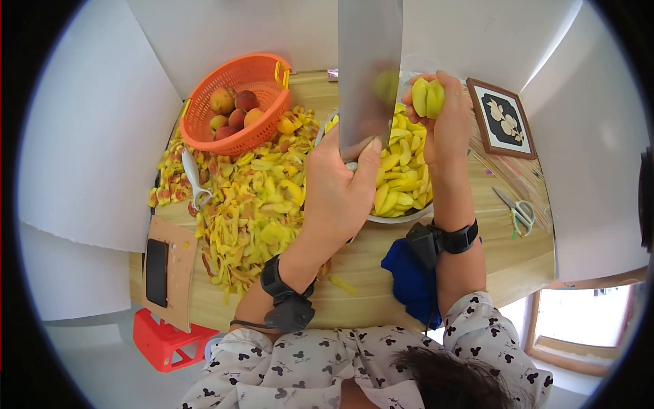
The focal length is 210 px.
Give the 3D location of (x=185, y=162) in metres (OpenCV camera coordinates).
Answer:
(-0.332, -0.082, 0.368)

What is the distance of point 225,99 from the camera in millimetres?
403

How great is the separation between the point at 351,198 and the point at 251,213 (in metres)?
0.209

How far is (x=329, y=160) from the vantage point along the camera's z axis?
17.1 cm

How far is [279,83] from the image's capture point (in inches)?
13.11

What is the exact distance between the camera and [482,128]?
40.8 centimetres

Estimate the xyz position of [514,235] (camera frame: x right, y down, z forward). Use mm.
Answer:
(438, 88, 373)

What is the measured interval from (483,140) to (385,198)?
33.9 centimetres

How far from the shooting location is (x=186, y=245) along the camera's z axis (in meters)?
0.368

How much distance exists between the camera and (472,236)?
0.771ft

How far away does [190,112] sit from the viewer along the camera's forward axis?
383mm

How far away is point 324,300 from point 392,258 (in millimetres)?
146

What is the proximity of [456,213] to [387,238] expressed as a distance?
0.173 m

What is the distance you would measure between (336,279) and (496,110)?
597mm

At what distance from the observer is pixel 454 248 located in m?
0.245

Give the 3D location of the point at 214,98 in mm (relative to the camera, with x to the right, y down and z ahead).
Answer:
(-293, -242, 397)

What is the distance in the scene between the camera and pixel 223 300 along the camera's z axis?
34.4cm
